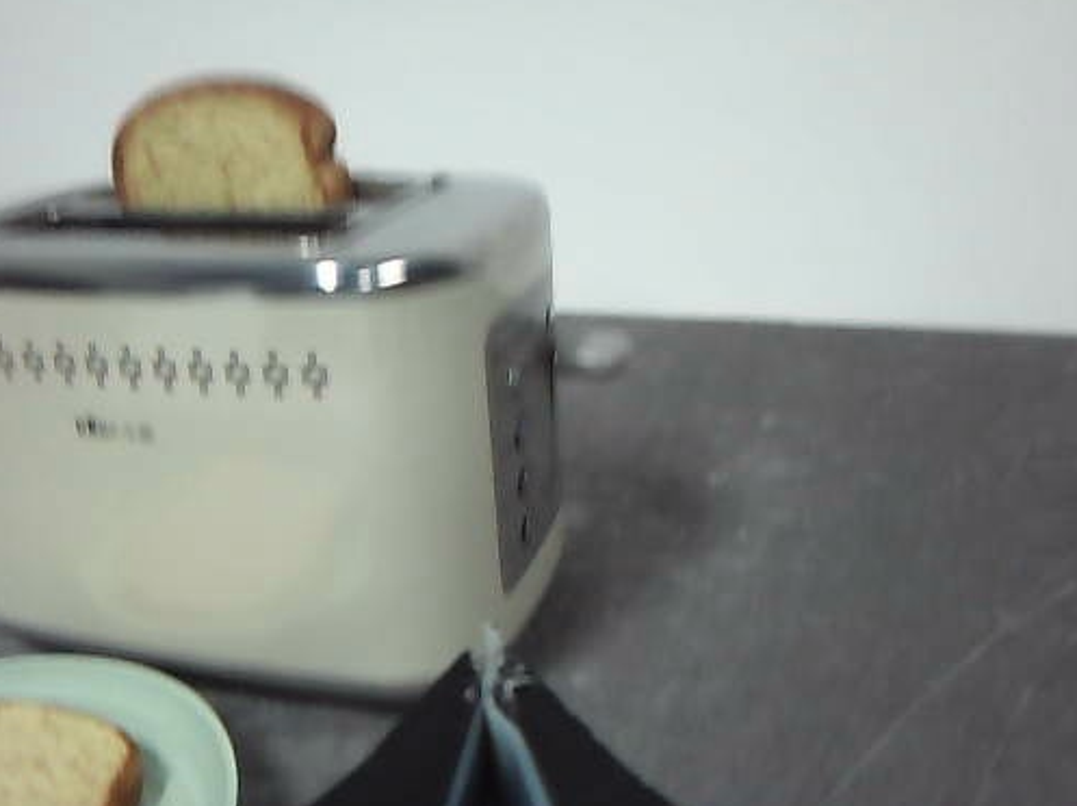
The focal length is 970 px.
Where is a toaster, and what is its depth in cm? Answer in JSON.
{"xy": [239, 445], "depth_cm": 32.4}
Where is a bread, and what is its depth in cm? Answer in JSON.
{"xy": [219, 144], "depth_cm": 38.9}
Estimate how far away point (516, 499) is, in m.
0.361
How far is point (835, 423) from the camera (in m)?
0.587
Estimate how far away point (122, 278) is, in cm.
30.6
